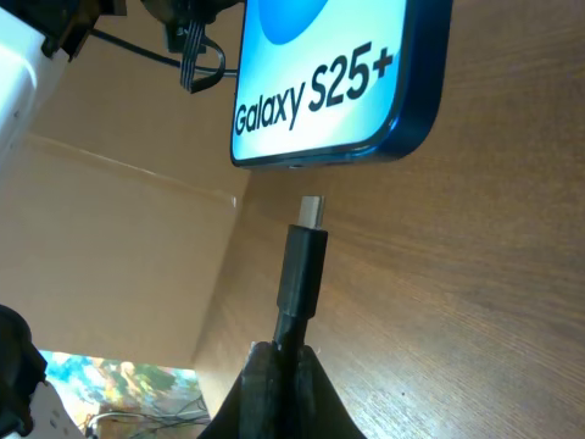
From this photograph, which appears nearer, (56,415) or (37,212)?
(56,415)

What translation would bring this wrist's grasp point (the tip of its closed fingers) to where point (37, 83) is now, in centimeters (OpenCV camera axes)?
(-13.6, -10.7, 11.4)

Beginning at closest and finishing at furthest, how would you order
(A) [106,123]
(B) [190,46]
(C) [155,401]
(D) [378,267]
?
(B) [190,46] < (D) [378,267] < (A) [106,123] < (C) [155,401]

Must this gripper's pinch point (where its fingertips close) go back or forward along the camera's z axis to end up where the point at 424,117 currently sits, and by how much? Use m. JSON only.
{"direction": "back", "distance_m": 0.037}

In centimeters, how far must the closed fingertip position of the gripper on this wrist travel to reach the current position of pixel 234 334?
65.3

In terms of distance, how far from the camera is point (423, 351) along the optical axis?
1.077ft

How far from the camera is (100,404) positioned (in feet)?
8.256

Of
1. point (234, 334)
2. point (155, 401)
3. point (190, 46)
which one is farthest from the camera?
point (155, 401)

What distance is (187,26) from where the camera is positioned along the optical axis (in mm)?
240

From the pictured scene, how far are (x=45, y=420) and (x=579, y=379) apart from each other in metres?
0.335

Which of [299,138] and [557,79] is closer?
[299,138]

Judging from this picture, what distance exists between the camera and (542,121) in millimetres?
287

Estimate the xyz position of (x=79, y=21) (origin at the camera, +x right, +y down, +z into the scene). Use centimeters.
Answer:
(-11.6, -10.8, 21.2)

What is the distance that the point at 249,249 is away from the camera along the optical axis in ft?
2.510

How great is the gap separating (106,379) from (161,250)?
2.116m

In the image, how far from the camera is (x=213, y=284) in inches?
35.77

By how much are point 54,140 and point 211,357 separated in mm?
519

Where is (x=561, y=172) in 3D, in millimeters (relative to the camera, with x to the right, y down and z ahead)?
(181, -32, 265)

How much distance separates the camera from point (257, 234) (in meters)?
0.747

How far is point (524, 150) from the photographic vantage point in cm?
29.5

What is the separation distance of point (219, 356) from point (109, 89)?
557 millimetres

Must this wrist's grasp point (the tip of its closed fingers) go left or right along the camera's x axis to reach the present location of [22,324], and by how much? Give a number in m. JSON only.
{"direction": "left", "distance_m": 0.200}

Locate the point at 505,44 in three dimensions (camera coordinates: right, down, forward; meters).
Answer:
(0.183, -0.151, 0.338)

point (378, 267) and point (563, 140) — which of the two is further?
point (378, 267)

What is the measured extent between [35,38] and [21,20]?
11 millimetres

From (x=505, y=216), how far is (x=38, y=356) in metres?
0.363

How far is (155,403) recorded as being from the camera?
2.644m
